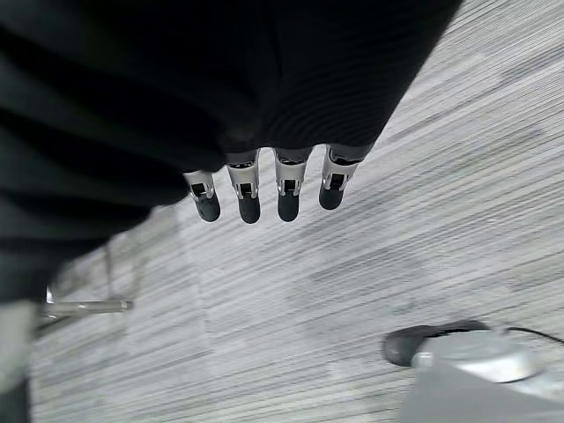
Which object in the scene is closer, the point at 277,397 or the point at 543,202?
the point at 543,202

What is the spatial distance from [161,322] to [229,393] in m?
0.33

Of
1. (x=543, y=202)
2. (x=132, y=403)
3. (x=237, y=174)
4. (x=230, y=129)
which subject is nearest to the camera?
(x=230, y=129)

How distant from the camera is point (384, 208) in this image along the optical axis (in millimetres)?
596

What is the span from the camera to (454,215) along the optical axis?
53.5 cm

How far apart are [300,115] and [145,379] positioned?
1154mm

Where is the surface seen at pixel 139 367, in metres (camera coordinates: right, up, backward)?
(-0.456, -0.507, -0.995)

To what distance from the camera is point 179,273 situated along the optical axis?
908mm

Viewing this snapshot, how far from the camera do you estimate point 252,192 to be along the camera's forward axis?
0.15 meters

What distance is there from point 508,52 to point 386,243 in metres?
0.42

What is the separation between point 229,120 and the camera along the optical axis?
0.06 metres

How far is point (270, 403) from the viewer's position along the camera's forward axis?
2.360 feet

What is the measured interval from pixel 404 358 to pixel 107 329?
108.4 cm

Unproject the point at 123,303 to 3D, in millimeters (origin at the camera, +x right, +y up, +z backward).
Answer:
(-547, -297, -1060)

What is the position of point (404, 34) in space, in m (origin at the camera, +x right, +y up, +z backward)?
(0.025, 0.034, -0.050)

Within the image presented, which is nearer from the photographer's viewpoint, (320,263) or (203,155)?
(203,155)

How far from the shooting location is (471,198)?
1.724ft

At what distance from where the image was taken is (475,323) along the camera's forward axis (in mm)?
514

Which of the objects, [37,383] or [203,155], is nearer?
[203,155]

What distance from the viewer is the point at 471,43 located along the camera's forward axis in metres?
0.54

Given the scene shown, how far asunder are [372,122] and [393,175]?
0.57m

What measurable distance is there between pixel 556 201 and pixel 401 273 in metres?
0.28

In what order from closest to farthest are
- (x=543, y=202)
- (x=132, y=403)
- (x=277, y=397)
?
(x=543, y=202) < (x=277, y=397) < (x=132, y=403)
